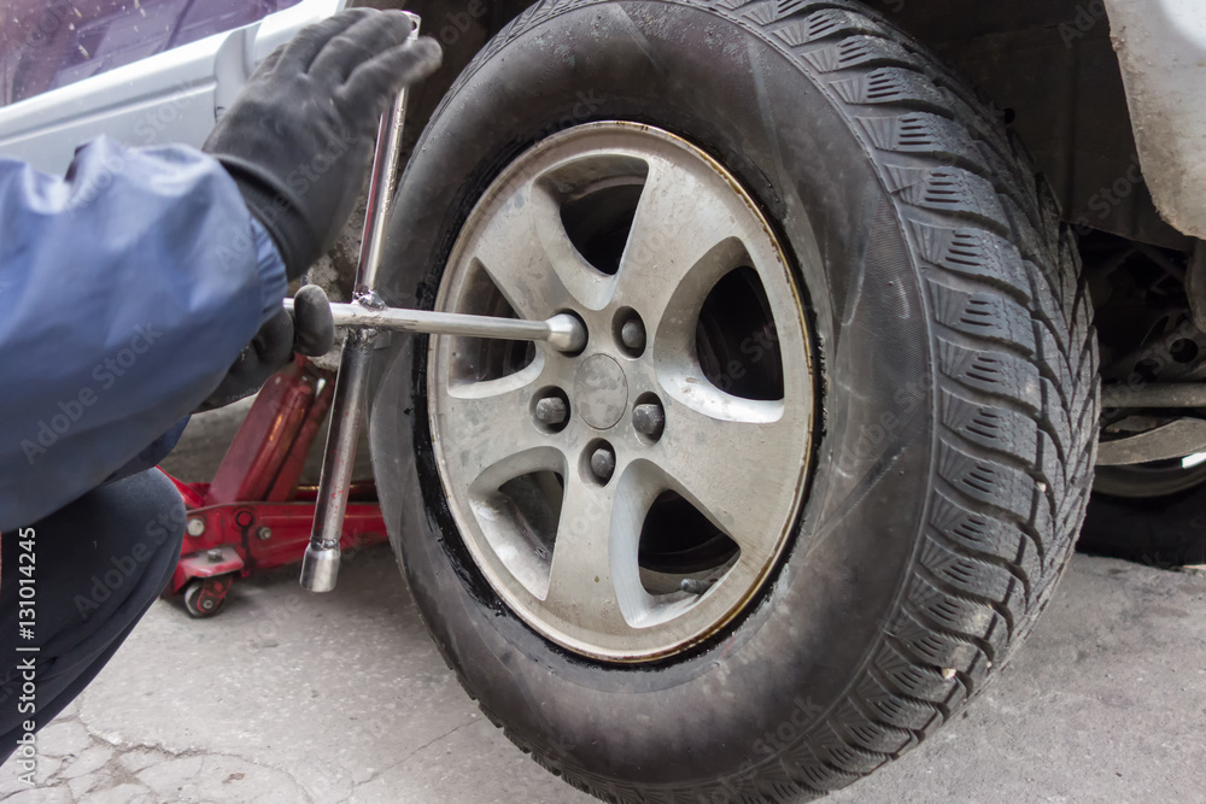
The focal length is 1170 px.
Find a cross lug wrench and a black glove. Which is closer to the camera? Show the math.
Cross lug wrench: at (362, 347), depth ≈ 88.4 cm
Black glove: at (317, 124), depth ≈ 72.1 cm
Comparison: 72.1 < 88.4
Closer to the camera: black glove
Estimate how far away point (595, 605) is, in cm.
97.2
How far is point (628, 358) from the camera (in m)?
0.965
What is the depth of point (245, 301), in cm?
65.1
